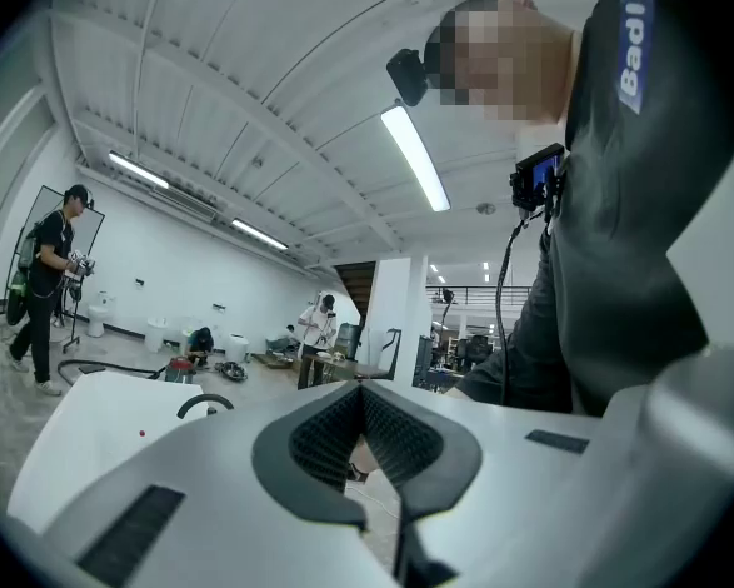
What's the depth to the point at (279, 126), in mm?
1358

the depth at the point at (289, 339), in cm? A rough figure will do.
480

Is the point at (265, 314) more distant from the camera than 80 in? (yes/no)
Yes.

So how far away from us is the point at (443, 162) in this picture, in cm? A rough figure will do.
164

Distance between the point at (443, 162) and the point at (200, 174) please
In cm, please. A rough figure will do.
343

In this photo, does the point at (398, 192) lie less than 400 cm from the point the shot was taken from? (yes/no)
Yes.

